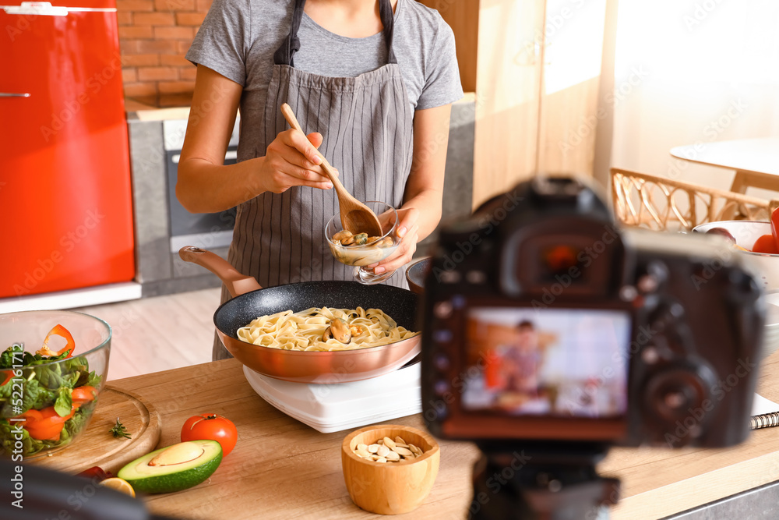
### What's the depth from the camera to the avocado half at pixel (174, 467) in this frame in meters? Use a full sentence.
The avocado half at pixel (174, 467) sits 1.12 m from the camera.

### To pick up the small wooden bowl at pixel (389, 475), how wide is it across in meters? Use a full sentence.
Side to side, the width of the small wooden bowl at pixel (389, 475) is about 0.10 m.

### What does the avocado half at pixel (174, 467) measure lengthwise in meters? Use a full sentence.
The real-world length of the avocado half at pixel (174, 467) comes to approximately 0.11 m.

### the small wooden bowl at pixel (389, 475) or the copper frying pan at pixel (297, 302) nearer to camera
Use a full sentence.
Comparing the small wooden bowl at pixel (389, 475) and the copper frying pan at pixel (297, 302), the smaller distance from the camera belongs to the small wooden bowl.

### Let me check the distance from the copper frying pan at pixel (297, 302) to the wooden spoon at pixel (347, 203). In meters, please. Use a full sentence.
As the crow flies, the copper frying pan at pixel (297, 302) to the wooden spoon at pixel (347, 203) is 0.18 m.

